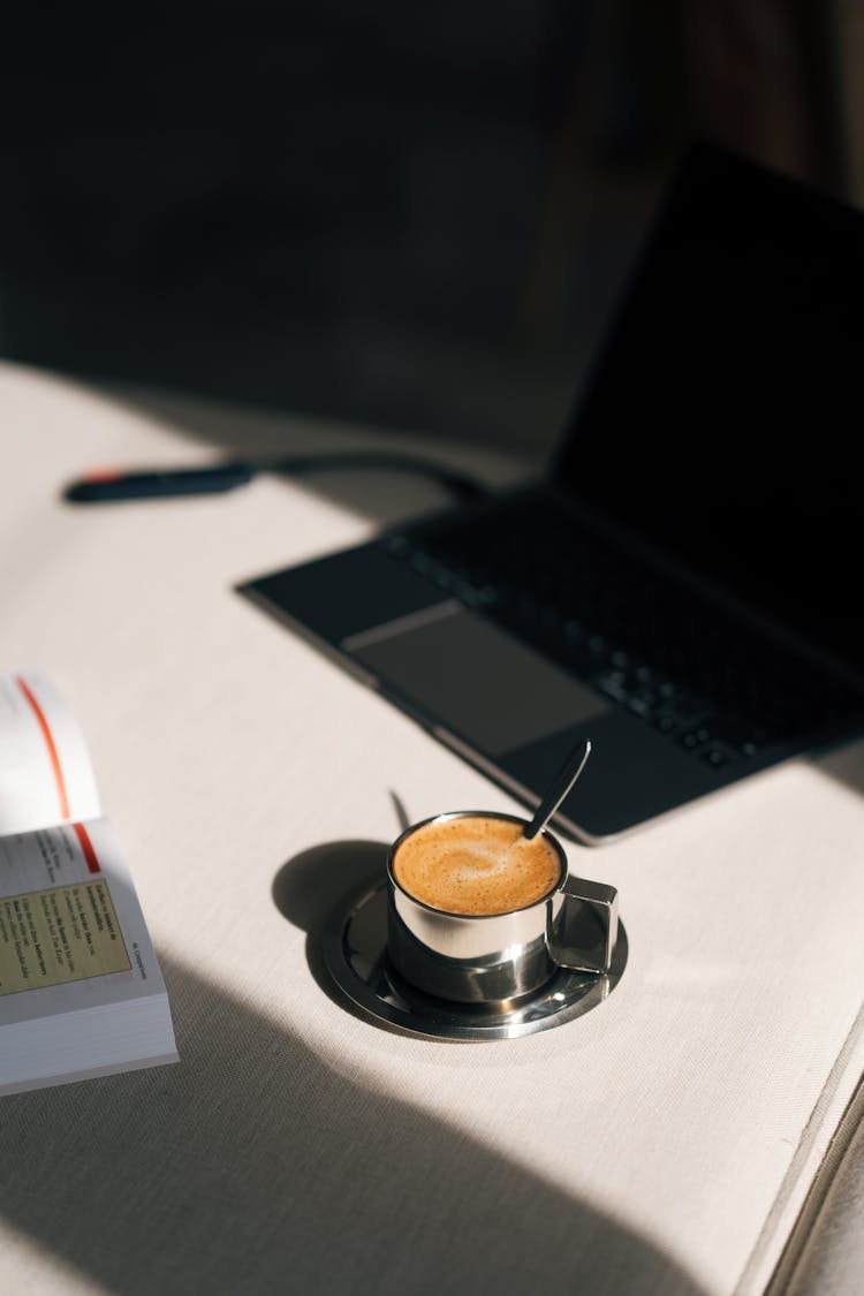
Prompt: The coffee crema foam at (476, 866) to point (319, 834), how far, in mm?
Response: 94

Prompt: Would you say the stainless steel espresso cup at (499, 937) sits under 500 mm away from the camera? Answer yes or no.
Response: no

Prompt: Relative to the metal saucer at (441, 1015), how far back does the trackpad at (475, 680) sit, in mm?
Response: 191

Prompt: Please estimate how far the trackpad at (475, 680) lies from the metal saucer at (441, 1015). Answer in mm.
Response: 226

